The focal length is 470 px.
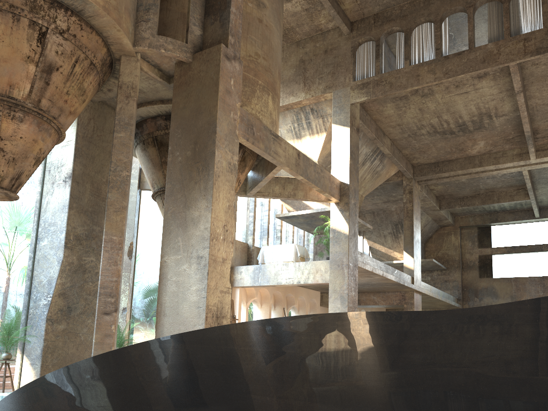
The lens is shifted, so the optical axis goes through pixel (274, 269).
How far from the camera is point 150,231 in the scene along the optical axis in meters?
55.6

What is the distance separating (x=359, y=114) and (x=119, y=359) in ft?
49.9

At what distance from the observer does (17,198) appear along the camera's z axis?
7819 mm

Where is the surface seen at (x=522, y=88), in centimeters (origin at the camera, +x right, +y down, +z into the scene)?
(710, -516, 1343)

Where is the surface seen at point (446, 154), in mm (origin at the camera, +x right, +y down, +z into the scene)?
(7078, -4704, 19289)

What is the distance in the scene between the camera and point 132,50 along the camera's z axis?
26.6ft

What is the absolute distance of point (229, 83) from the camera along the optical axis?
8175mm

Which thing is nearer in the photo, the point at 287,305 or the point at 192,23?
the point at 192,23

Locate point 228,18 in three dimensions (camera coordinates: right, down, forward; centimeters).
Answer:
(-81, -442, 831)

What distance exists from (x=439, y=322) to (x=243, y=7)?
11456 millimetres

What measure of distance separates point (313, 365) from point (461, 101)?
16544 mm

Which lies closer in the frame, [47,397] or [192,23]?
[47,397]

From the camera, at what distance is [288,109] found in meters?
16.1

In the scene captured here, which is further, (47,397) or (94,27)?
(94,27)

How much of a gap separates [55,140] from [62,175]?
1.72m

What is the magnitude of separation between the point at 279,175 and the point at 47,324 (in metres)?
10.6

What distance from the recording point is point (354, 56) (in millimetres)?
14770

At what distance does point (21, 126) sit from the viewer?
286 inches

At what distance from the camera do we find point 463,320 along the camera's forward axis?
0.99 m

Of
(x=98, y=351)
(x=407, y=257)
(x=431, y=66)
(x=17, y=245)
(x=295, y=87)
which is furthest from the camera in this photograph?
(x=17, y=245)

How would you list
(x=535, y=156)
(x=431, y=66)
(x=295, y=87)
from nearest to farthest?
(x=431, y=66)
(x=295, y=87)
(x=535, y=156)

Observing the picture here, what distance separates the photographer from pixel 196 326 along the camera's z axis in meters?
7.38

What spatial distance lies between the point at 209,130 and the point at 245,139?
225 centimetres
